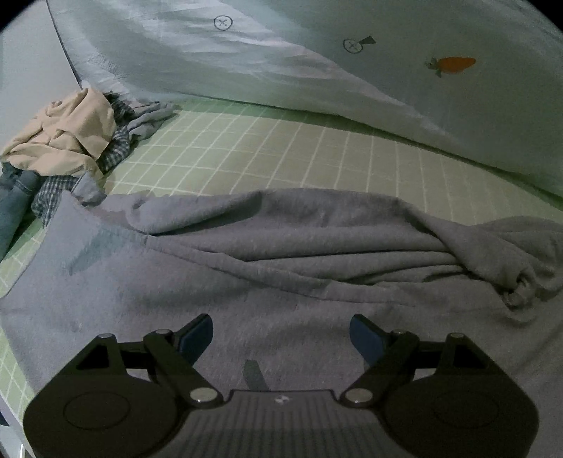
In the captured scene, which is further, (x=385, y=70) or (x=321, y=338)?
(x=385, y=70)

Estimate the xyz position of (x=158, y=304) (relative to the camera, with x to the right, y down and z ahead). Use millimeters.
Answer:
(-110, 45, 212)

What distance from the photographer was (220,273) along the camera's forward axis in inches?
8.67

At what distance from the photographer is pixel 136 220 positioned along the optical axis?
0.26 m

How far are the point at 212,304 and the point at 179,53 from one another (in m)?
0.41

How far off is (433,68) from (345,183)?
21.4 cm

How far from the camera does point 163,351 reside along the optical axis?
0.266 ft

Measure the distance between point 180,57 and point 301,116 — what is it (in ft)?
0.79

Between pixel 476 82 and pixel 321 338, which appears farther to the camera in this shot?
pixel 476 82

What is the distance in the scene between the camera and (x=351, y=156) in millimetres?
331

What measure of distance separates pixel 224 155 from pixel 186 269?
0.19 m

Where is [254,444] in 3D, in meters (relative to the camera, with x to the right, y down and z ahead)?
(-0.006, 0.038, 0.043)

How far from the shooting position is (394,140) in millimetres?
357

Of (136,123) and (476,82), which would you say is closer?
(476,82)

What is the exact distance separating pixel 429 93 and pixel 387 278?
28.1 centimetres

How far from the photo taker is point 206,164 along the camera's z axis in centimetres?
33.0

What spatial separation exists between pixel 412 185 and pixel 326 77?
0.19 metres

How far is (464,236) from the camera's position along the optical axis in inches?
8.67

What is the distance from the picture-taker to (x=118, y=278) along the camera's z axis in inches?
8.96

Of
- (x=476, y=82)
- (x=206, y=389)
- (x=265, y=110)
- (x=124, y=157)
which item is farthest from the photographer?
(x=265, y=110)

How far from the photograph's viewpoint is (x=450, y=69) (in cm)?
23.1

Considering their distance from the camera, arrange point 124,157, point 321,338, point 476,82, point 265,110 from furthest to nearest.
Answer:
1. point 265,110
2. point 124,157
3. point 476,82
4. point 321,338

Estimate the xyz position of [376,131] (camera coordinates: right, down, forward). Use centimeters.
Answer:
(15.0, -19.6, 37.0)
